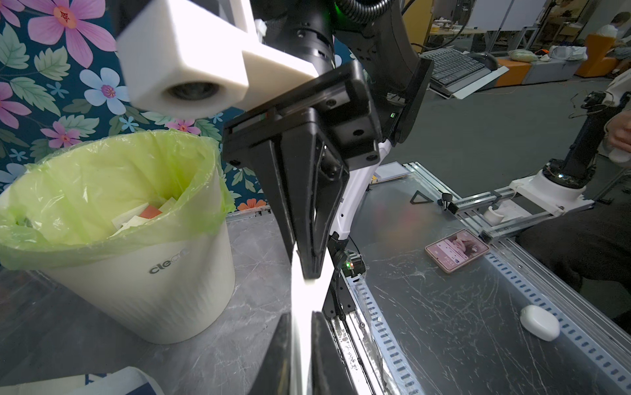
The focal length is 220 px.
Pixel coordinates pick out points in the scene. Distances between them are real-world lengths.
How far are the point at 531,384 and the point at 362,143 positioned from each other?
55.4 centimetres

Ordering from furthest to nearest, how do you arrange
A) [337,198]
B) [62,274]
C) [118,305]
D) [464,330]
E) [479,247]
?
[479,247]
[464,330]
[118,305]
[62,274]
[337,198]

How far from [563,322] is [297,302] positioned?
69.6 centimetres

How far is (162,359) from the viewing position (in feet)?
1.357

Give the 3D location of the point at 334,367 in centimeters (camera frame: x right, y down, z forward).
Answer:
(0.9, 4.7, 6.5)

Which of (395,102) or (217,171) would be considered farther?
(395,102)

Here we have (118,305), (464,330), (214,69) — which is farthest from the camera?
(464,330)

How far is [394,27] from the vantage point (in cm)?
25.4

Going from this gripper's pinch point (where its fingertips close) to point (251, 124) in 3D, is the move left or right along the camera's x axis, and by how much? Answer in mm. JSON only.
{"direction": "left", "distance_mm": 34}

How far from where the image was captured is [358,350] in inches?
16.88

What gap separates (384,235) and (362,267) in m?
0.141

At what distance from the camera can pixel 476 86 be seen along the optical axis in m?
0.562

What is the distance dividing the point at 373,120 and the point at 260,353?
1.479ft

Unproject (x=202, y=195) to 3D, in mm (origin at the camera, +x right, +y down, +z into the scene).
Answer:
(-141, -5, 306)

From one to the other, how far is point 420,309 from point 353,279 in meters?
0.154

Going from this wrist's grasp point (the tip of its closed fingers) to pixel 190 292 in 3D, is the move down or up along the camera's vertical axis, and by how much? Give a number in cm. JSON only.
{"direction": "down", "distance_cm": 9.4}

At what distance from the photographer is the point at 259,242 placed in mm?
620

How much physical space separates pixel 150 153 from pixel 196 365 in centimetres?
38.2

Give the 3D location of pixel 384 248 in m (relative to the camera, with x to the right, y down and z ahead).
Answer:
(0.219, 0.128, 0.609)

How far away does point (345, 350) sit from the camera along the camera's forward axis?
429 millimetres

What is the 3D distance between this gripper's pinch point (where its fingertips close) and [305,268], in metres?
0.033

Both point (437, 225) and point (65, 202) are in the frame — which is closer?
point (65, 202)

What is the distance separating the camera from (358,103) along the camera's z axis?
129 mm

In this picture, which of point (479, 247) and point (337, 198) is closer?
point (337, 198)

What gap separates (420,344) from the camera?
0.436 m

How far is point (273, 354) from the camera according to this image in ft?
0.232

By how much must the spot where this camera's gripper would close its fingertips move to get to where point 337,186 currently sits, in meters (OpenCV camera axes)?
(0.023, -0.059, 0.064)
